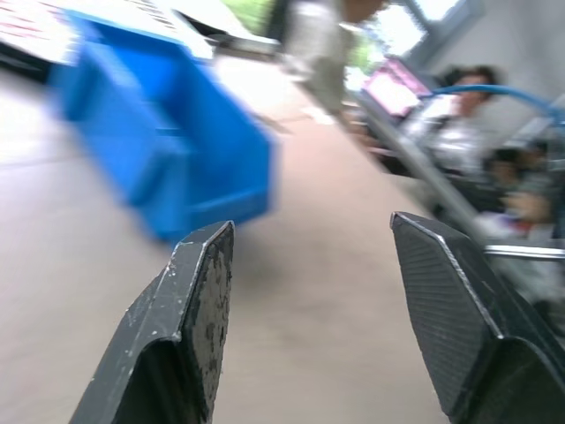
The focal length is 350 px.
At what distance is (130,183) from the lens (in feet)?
0.787

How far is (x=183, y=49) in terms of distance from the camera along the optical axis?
320 millimetres

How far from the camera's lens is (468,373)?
6.2 centimetres

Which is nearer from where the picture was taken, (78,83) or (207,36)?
(78,83)

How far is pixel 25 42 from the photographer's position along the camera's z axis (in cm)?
29.7

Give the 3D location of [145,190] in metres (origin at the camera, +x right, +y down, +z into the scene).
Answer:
(-0.092, -0.016, 0.234)

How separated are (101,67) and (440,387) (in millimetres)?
262

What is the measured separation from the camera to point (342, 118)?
36.27 inches

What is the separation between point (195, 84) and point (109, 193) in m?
0.131

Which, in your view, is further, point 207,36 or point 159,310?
point 207,36

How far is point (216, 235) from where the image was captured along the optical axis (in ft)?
0.277

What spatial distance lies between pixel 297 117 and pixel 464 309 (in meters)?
0.699

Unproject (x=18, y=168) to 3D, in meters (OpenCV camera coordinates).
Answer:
(-0.175, -0.030, 0.228)

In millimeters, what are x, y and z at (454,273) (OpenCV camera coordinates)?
(33, 12, 67)

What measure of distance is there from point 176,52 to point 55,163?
15.0 centimetres

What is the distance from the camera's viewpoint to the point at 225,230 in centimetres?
9.2

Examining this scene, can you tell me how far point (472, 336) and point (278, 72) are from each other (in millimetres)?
881

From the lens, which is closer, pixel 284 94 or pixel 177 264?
pixel 177 264

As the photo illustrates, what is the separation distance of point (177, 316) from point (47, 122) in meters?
0.280

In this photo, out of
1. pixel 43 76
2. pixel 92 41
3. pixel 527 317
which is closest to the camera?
pixel 527 317

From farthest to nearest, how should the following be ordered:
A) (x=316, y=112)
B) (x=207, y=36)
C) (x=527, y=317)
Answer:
(x=316, y=112) → (x=207, y=36) → (x=527, y=317)

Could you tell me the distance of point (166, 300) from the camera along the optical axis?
0.064 meters

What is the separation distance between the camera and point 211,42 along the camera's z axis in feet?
2.188
